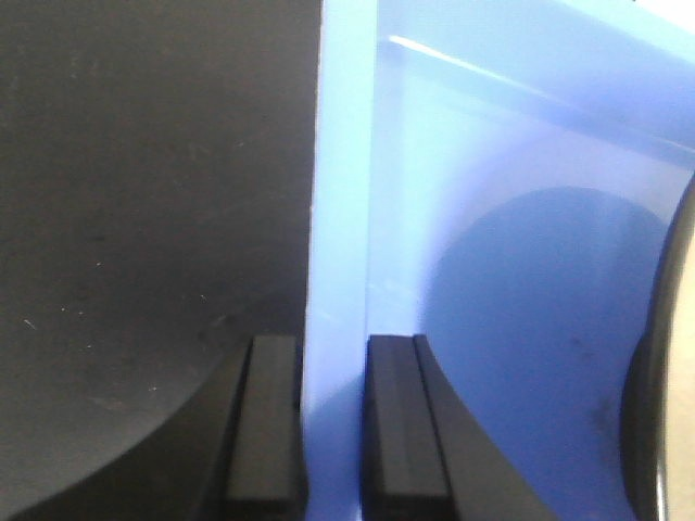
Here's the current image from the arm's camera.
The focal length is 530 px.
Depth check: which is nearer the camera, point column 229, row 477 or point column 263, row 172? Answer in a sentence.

Between point column 229, row 477 and point column 263, row 172, the one that comes first in depth is point column 229, row 477.

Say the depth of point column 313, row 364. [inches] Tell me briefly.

The camera is separated from point column 313, row 364 by 4.2in.

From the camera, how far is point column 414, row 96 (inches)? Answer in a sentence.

The estimated depth of point column 414, row 96 from the camera is 8.3in.

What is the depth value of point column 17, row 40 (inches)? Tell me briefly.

From the lens, point column 17, row 40 is about 13.2in away.

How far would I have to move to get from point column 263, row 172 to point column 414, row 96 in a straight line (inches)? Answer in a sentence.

Point column 414, row 96 lies at a distance from point column 263, row 172 of about 7.0in.

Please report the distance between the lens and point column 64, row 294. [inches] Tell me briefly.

The camera is separated from point column 64, row 294 by 12.2in.

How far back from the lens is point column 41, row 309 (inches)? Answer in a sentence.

From the viewpoint of this photo, point column 41, row 309 is 11.9in away.

